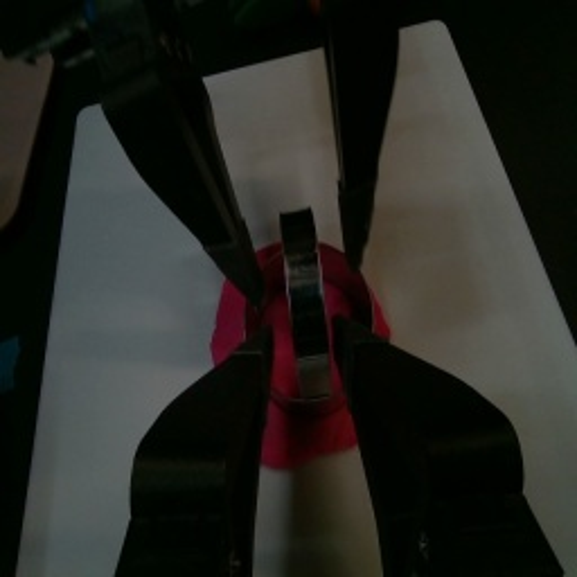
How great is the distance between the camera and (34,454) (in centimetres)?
16.5

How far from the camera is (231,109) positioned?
0.717 ft

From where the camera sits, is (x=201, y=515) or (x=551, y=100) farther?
(x=551, y=100)

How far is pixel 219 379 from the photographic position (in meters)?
0.102

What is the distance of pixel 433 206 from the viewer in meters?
0.189

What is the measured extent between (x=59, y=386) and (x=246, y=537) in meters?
0.127

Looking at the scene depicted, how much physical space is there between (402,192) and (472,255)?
0.044m

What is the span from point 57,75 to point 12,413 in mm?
174

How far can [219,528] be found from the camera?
7.0 cm

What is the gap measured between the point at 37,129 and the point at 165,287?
132 mm

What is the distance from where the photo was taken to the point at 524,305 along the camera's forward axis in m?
0.169

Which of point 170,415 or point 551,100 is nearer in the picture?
point 170,415

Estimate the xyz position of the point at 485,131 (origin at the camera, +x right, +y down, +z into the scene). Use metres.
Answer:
(0.112, -0.070, 0.201)

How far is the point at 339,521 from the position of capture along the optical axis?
0.146 m

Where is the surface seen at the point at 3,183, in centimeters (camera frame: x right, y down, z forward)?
(-17.7, -5.1, 21.4)

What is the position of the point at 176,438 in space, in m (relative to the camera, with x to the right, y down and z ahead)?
(-0.025, 0.024, 0.076)

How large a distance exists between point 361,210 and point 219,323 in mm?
82

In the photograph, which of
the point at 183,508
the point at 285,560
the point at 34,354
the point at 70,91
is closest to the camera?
the point at 183,508

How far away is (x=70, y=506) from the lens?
0.516 ft

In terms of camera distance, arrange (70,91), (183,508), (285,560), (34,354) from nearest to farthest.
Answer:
(183,508) < (285,560) < (34,354) < (70,91)

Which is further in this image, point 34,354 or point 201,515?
point 34,354

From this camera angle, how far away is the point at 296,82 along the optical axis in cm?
22.1

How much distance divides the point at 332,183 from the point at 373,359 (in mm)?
108
